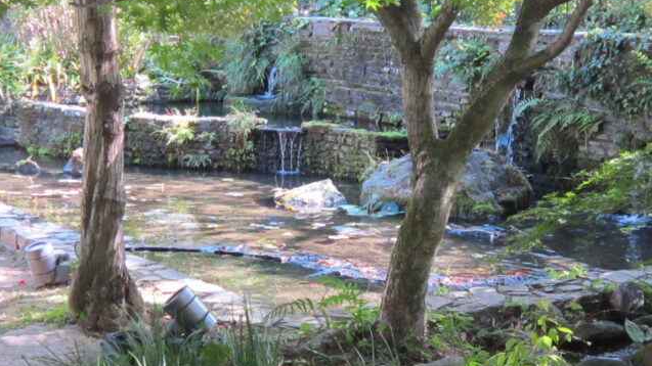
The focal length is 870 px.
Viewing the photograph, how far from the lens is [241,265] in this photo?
8466 mm

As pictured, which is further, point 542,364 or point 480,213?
point 480,213

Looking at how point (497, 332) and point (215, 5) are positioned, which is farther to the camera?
point (497, 332)

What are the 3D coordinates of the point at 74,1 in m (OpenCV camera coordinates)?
(-1.43, -1.04, 4.96)

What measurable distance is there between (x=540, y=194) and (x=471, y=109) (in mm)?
7850

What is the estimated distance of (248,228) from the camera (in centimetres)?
1027

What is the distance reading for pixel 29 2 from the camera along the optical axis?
10.9 feet

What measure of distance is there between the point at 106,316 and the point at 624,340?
10.7 feet

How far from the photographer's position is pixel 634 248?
365 inches

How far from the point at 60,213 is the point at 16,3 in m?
7.67

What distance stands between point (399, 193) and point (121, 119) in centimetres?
630

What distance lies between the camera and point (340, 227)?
10319mm

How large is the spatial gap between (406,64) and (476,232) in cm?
551

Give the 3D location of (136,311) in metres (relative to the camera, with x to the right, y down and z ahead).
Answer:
(-1.14, 0.77, 5.32)

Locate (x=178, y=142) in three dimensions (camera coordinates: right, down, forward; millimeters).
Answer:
(-2465, -681, 14594)

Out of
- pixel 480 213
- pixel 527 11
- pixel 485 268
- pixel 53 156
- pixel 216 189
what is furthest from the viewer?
pixel 53 156

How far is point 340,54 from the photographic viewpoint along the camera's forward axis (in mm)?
17271

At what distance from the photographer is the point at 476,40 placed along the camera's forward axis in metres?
13.8

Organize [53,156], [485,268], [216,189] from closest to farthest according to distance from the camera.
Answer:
[485,268] < [216,189] < [53,156]

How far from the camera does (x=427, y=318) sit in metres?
5.13

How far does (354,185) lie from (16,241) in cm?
645

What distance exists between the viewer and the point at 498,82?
4.41 meters

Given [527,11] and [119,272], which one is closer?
[527,11]
